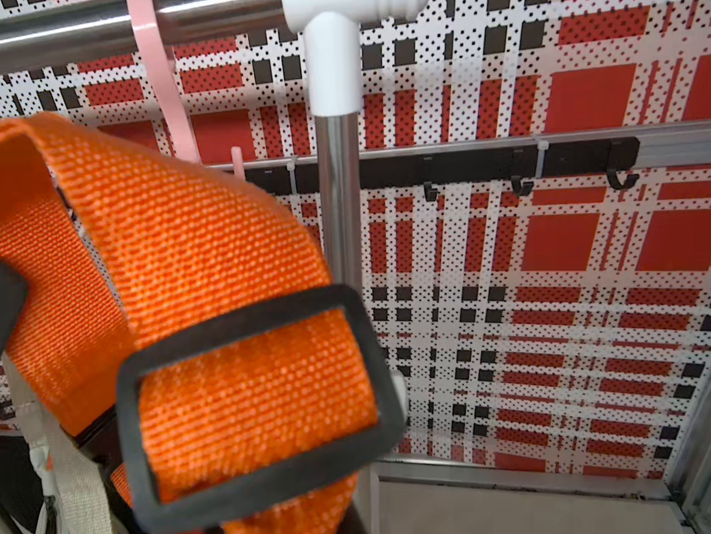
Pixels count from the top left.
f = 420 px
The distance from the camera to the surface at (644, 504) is 65.1cm.
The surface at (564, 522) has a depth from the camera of 62.9cm.
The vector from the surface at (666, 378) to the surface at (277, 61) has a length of 59.2cm.
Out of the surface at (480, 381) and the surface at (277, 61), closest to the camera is the surface at (277, 61).
